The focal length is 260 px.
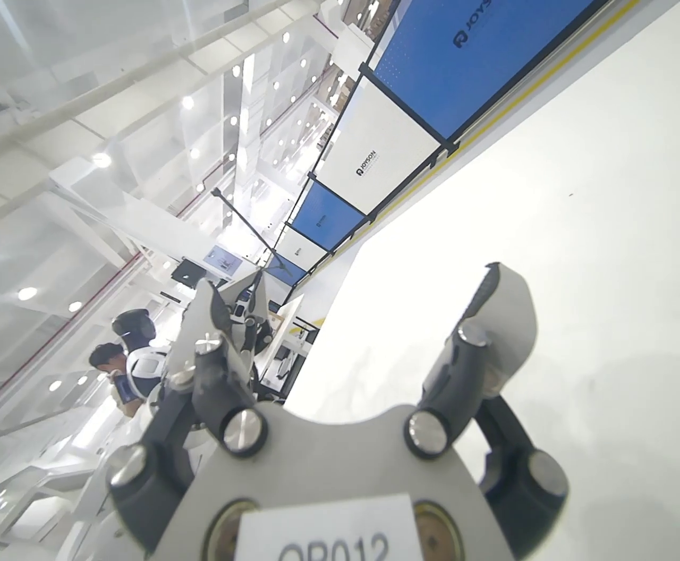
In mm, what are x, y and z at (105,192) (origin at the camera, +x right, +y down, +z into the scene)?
(-4719, -1554, 4672)

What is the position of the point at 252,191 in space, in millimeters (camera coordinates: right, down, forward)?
(-2705, -2369, 7167)

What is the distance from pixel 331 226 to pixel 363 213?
2.024ft

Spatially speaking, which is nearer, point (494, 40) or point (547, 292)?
point (547, 292)

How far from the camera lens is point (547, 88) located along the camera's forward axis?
145.4 centimetres

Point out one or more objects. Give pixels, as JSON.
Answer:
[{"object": "black tripod stand", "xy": [240, 214]}]

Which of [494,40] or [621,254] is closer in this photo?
[621,254]

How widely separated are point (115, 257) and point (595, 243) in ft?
26.722

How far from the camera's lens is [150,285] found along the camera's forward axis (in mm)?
6355

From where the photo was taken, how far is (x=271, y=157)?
682.3cm

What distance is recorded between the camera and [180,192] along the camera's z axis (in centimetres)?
660.3

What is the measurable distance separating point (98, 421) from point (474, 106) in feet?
24.860

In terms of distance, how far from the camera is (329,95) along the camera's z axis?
7.316 meters

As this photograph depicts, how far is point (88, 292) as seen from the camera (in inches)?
227.33

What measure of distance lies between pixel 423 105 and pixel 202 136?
6.555 meters

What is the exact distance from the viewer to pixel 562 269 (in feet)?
0.655

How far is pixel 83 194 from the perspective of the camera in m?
4.381

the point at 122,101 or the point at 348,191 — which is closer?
the point at 348,191
